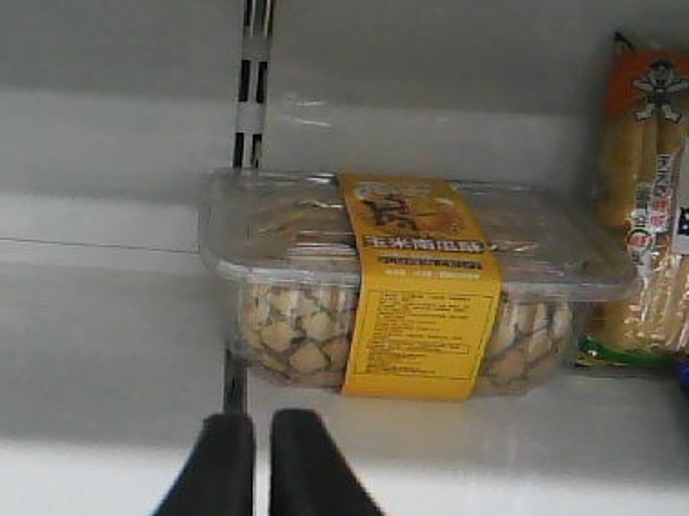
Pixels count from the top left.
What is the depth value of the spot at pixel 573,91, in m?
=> 0.600m
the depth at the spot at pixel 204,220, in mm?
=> 519mm
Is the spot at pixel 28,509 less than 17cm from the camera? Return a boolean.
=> false
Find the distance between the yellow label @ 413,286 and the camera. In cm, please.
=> 47.0cm
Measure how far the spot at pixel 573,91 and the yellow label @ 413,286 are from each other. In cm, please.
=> 21.0cm
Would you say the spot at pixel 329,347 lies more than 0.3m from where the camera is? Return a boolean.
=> true
